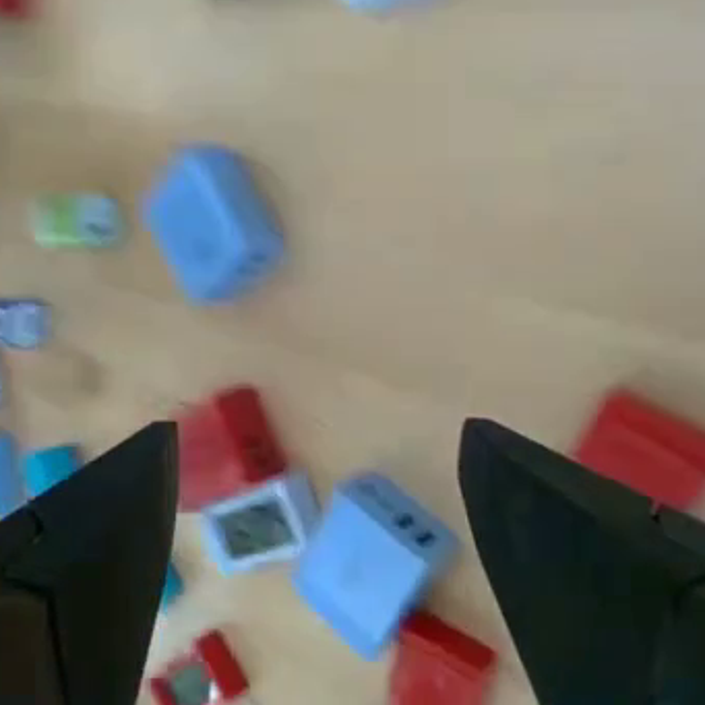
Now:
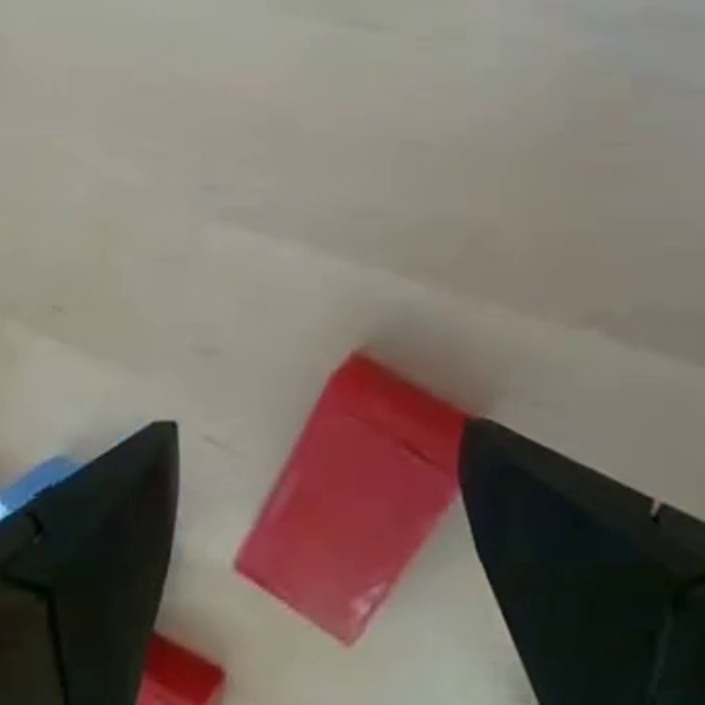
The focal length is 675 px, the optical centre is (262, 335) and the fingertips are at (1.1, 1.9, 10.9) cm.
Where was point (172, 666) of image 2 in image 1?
[456, 643]
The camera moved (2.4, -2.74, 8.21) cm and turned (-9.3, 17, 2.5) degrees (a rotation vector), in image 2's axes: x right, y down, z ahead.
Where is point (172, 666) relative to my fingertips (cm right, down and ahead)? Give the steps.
Match in image 1: (456, 643)
Lens distortion: small
Corrected for the turn = (456, 643) rotated by (9.3, -17, -2.5) degrees = (255, 505)
Disparity in y = 505 - 666 = -161 px
Pixels from centre = 505 - 335 = 170 px
Depth = (focal length · move down - pixels from centre · move ahead) / disparity = (675 · (-2.74) - 170 · 8.21) / (-161) = (-1849.5 - 1395.7) / (-161) = -3245.2 / (-161) = 20.2 cm
Right of the camera = (x - centre x) · depth / focal length = (172 - 262) · 20.2 / 675 = -2.7 cm
Down from the camera = (y - centre y) · depth / focal length = (666 - 335) · 20.2 / 675 = 9.9 cm
Offset = (right, down, depth) - fingertips = (-2.7, 9.9, 20.2) - (1.1, 1.9, 10.9) = (-3.8, 8.0, 9.3) cm
Would the fingertips close on that exact spot? no
